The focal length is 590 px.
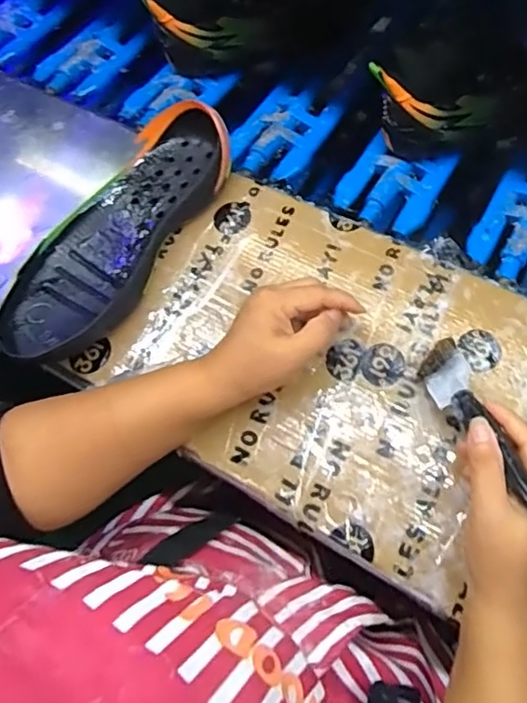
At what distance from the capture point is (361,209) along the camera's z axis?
1.830ft

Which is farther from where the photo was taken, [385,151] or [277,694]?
[385,151]

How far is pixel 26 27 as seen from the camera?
767 millimetres

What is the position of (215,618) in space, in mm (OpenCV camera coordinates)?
(-19, 118, 300)

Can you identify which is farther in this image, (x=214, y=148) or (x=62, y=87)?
(x=62, y=87)

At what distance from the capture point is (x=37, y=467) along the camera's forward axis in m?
0.412

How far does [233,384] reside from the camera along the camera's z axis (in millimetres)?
424

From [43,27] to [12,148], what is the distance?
10.12 inches

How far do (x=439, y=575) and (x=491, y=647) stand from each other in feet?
0.229

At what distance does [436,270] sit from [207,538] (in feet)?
0.905

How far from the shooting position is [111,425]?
423 millimetres

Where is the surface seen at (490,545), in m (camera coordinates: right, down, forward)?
(0.128, 0.105, 0.337)

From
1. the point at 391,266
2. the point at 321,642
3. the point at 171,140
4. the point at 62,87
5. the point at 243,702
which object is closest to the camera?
the point at 243,702

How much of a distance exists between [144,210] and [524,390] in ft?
1.176

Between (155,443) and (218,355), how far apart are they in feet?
0.240

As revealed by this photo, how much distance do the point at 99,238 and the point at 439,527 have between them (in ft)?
1.198

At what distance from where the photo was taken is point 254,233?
1.736ft

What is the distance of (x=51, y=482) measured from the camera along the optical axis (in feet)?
1.368

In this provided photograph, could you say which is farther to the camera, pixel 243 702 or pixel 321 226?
pixel 321 226

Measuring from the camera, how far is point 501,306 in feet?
1.505

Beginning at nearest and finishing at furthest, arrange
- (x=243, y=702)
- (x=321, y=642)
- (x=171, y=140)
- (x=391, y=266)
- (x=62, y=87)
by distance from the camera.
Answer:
(x=243, y=702) < (x=321, y=642) < (x=391, y=266) < (x=171, y=140) < (x=62, y=87)

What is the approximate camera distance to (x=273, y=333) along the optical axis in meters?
0.424

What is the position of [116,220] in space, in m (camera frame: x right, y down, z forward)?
(-0.129, -0.122, 0.543)
